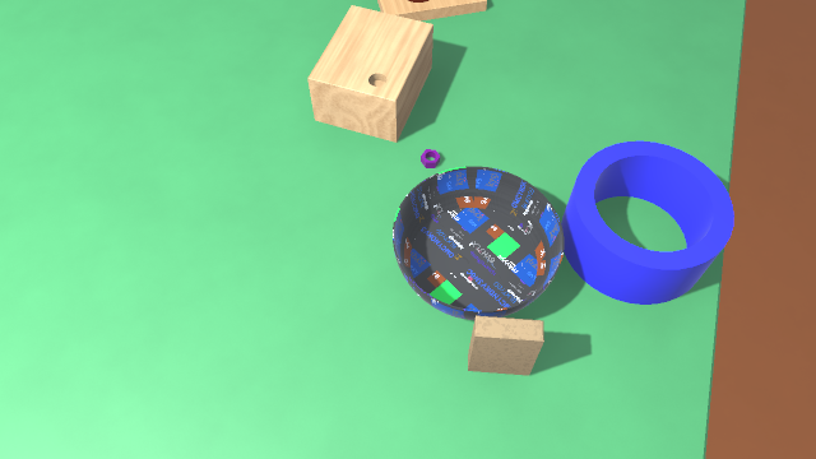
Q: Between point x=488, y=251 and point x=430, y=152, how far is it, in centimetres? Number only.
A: 9
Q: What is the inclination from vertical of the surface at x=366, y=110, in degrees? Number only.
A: 0
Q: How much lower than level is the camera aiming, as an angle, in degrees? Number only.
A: 58
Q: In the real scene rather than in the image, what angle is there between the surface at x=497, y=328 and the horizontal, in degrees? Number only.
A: 0
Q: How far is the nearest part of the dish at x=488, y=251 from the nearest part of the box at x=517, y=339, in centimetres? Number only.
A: 1
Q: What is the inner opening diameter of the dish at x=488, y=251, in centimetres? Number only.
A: 11
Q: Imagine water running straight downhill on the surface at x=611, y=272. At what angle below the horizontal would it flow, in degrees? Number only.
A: 90
